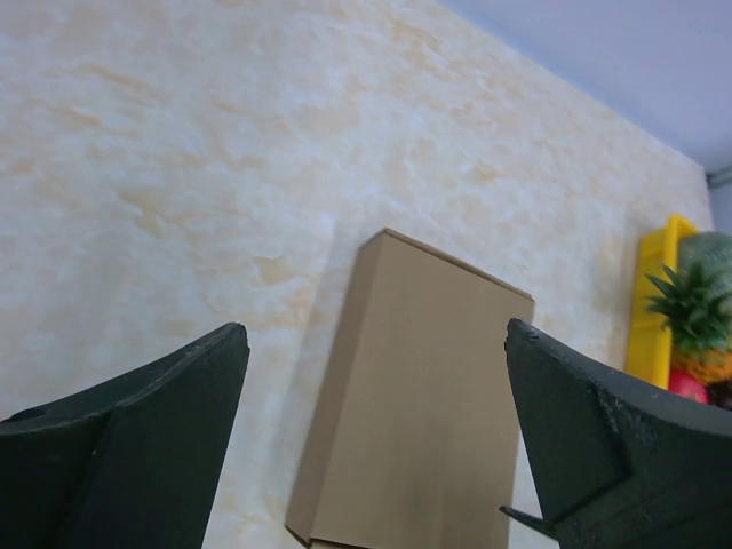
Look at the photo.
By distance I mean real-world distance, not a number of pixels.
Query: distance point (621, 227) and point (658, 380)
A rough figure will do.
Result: ~10 in
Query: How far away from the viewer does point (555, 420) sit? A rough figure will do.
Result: ~4 in
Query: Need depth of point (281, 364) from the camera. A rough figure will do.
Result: ~16 in
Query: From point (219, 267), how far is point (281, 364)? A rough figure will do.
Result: ~4 in
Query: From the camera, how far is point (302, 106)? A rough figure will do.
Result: ~19 in
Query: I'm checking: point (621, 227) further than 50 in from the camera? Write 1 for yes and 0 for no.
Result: 0
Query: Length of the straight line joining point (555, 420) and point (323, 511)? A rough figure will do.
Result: ~10 in
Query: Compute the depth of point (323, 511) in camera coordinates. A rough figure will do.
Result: ~13 in
